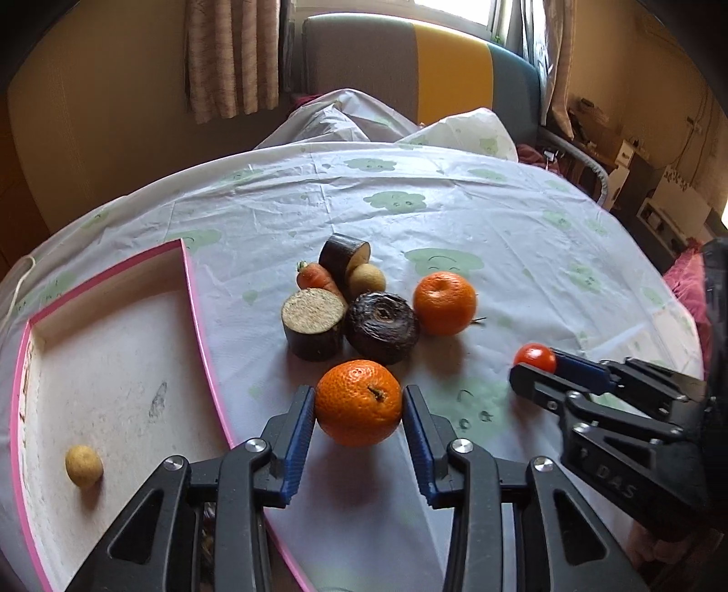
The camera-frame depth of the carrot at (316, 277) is 17.7 cm.
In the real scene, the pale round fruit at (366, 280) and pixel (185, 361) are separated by 12.5 cm, point to point.
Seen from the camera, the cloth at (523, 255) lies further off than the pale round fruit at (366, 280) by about 6.4 cm.
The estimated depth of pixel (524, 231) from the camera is 26.6 cm.
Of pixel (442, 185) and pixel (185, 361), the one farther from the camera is pixel (442, 185).
